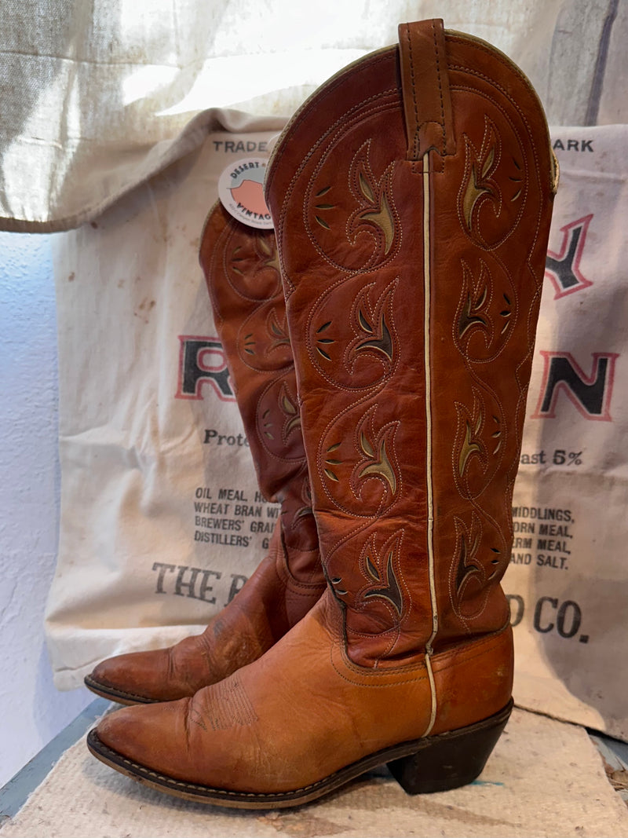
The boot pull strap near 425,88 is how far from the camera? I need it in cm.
Around 51.5 cm.
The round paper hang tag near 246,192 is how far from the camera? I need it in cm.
Around 73.9 cm.
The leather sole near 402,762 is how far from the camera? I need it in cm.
Around 60.9 cm.
